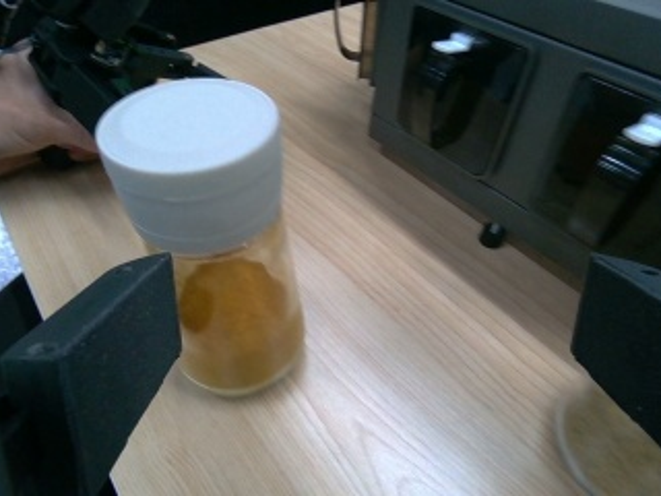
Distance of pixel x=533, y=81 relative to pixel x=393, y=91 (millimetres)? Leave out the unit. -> 99
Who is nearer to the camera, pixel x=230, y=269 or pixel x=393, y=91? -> pixel x=230, y=269
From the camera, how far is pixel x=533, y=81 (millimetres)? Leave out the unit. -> 229
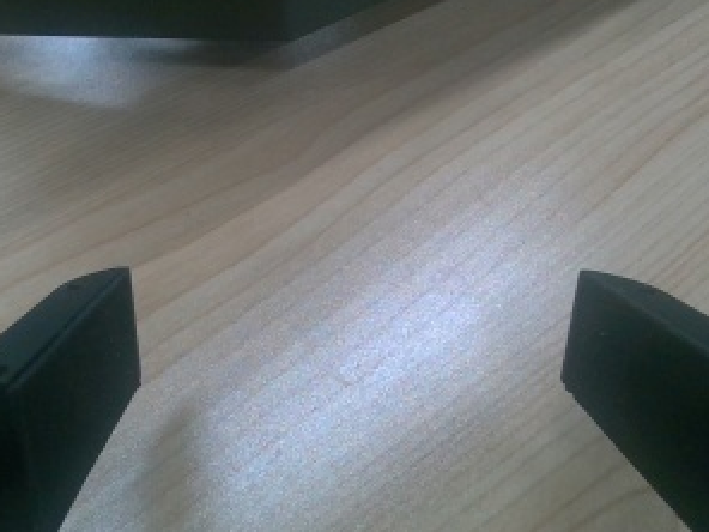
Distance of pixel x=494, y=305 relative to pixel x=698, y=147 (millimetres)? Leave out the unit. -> 95
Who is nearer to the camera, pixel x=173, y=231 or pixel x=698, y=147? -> pixel x=173, y=231
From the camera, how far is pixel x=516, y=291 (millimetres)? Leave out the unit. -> 139
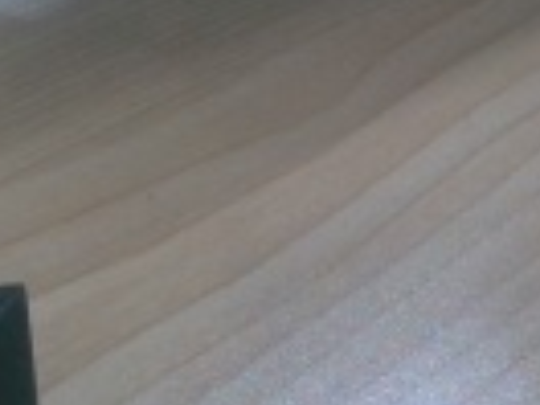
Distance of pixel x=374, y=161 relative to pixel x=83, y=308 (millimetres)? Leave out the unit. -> 57
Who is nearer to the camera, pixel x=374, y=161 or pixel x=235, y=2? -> pixel x=374, y=161
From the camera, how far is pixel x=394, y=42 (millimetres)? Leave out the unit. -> 183
